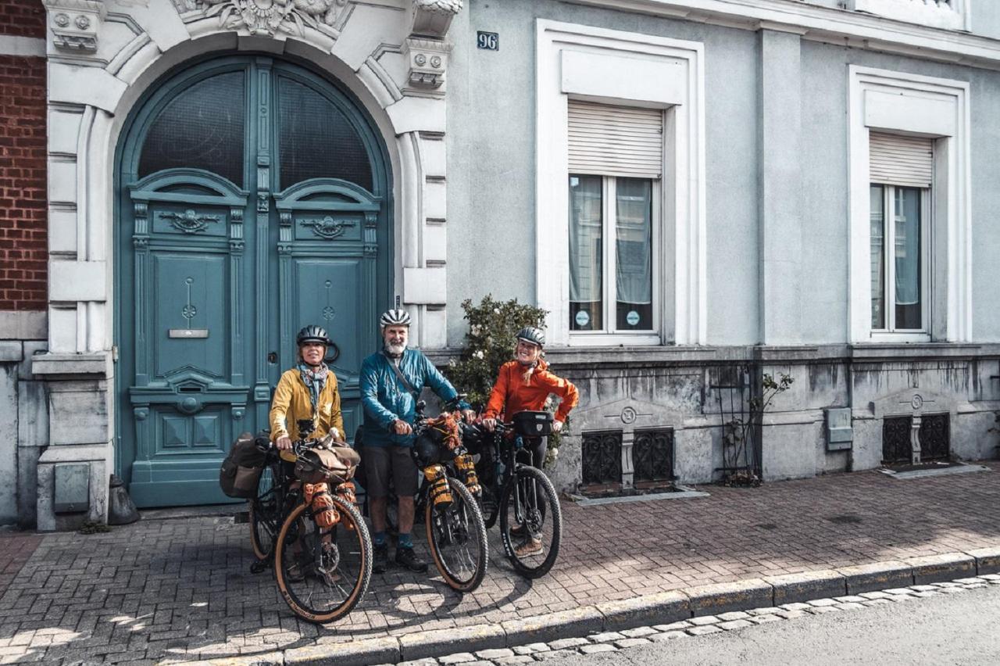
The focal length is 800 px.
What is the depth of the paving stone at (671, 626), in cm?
505.5
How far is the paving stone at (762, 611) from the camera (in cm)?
531.2
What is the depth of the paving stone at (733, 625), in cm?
505.5
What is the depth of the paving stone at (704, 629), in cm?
496.1
